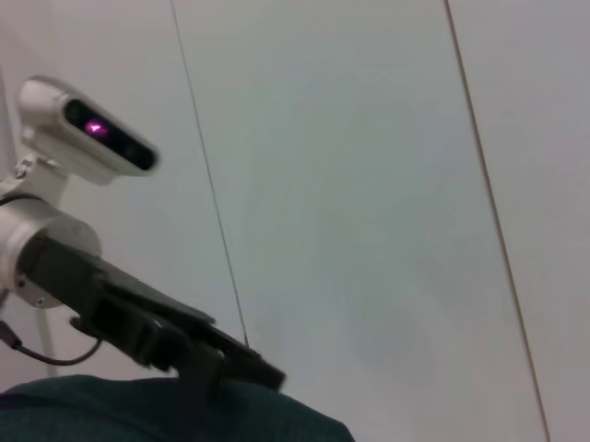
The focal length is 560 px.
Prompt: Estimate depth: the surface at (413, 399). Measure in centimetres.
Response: 54.4 cm, roughly.

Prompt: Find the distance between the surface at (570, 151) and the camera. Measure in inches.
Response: Roughly 15.9 in.

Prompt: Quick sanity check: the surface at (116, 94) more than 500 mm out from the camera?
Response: Yes.

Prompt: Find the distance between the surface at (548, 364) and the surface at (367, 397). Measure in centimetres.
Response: Around 20.6 cm, point to point.

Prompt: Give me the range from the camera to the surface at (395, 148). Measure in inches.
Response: Around 20.0 in.

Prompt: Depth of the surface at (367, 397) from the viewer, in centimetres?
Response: Looks like 58.8 cm.

